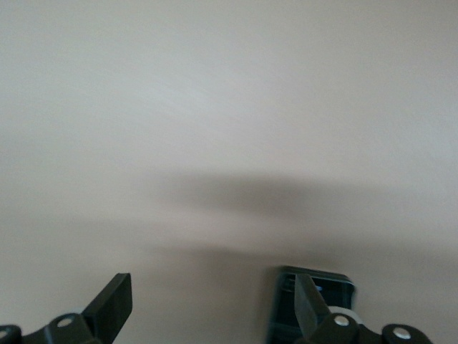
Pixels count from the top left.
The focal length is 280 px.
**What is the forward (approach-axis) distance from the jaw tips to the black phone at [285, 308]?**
Roughly 66 mm.

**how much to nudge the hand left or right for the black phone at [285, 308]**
56 mm to the right.

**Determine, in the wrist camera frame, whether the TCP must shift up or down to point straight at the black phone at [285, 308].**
Down.

